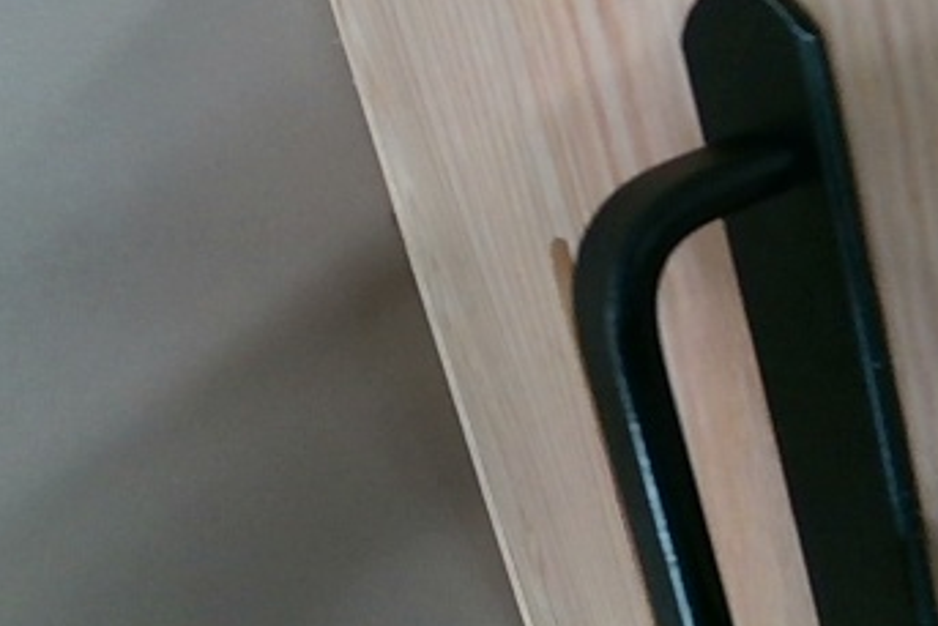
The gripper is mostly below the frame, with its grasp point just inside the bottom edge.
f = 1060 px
For alignment with the handle located at (x=654, y=504), the direction of travel is right.
Viewed through the wrist-mounted camera, the handle located at (x=654, y=504) is displaced vertically from the gripper's boresight by 25 millimetres up.
